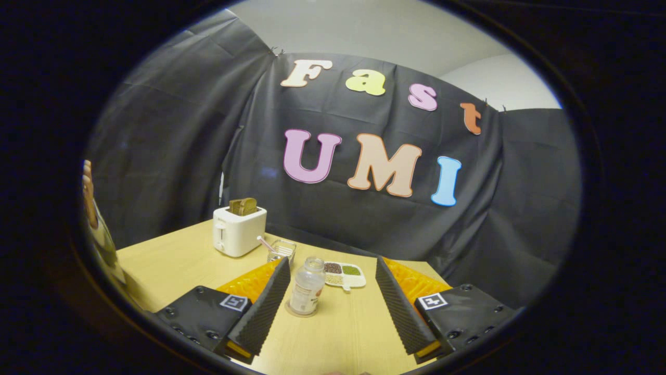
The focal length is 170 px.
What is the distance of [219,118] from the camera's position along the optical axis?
0.707 meters

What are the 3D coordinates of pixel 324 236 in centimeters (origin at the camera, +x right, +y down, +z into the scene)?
(-6.4, 25.8, 88.8)

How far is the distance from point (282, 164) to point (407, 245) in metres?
0.829

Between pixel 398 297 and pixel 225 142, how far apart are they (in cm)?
109.6

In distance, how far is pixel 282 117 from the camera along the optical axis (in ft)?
2.873

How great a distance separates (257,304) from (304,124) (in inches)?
37.74

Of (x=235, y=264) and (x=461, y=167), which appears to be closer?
(x=235, y=264)

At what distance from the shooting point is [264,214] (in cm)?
60.4

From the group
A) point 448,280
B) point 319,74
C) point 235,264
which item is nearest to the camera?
point 235,264

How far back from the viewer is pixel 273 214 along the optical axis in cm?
90.7

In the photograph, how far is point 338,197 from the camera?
2.783ft

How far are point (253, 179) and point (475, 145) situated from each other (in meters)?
1.362

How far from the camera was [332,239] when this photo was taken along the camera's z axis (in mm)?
885

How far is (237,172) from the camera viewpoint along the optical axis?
2.899 feet

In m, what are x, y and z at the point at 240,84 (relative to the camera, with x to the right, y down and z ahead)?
(-0.608, -0.789, 0.720)

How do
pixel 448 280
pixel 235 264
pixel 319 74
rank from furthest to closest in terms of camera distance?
pixel 319 74
pixel 448 280
pixel 235 264

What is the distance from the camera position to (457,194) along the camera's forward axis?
757 millimetres

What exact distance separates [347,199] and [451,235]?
0.622 m

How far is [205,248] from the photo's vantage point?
1.456 feet

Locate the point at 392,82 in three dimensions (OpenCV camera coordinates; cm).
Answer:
(35.3, -81.4, 81.4)

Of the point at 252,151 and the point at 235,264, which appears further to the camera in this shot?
the point at 252,151

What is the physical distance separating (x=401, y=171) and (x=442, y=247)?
52.8 cm
